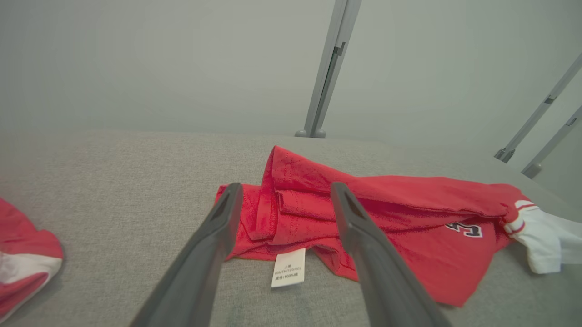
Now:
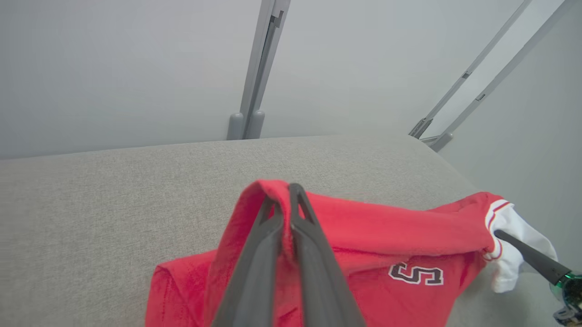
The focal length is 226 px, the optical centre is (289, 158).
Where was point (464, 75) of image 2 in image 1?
[547, 100]
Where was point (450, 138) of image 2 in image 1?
[539, 169]
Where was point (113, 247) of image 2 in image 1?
[206, 173]
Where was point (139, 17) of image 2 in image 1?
[236, 52]
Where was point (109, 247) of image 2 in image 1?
[204, 173]
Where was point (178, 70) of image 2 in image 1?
[258, 92]
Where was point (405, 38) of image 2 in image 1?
[465, 61]
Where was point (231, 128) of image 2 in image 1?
hidden
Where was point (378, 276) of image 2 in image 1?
[431, 228]
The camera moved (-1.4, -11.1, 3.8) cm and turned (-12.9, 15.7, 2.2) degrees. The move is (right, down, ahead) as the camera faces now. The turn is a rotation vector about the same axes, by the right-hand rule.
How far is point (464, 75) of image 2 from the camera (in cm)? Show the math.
Same point in image 1: (547, 100)
Lens distortion: too large to triangulate
Estimated depth: about 97.8 cm
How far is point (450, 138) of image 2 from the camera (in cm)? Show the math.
Same point in image 1: (539, 169)
Lens distortion: too large to triangulate
Estimated depth: about 102.0 cm
